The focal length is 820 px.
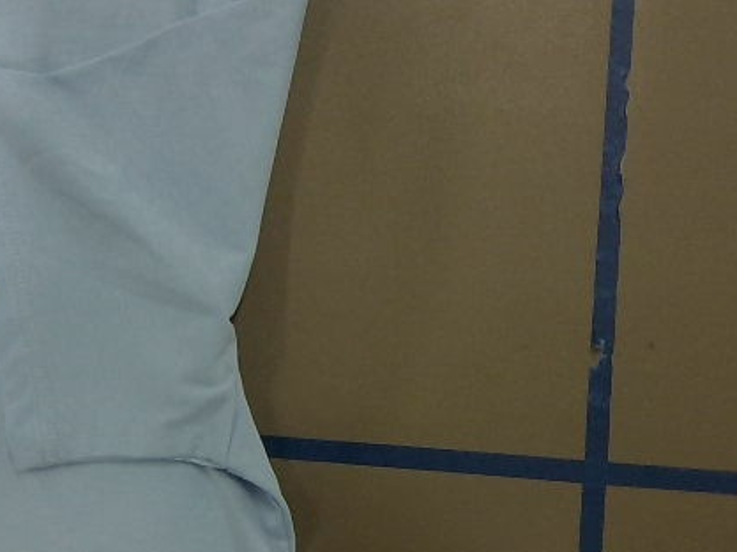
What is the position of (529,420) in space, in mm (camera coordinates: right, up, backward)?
(70, -63, -364)

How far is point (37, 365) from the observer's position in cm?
35.9

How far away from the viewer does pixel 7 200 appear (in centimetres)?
36.4

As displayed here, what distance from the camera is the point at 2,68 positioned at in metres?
0.369

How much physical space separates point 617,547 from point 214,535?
176mm

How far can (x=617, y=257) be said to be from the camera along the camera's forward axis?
1.211ft

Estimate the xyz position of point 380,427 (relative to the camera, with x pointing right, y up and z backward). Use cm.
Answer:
(0.5, -6.7, -36.2)

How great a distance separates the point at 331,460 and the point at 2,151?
20.5cm

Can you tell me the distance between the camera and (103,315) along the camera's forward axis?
36.2 centimetres

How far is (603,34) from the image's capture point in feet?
1.233

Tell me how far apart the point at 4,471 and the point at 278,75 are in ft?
0.712

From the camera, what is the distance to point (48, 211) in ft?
1.196

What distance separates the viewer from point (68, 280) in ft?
1.190

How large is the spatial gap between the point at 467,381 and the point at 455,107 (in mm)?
123

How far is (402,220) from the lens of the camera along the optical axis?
1.209 feet

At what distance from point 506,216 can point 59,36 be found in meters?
0.221

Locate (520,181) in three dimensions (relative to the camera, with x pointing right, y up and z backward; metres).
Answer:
(0.068, 0.042, -0.371)

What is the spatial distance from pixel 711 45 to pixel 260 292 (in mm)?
231
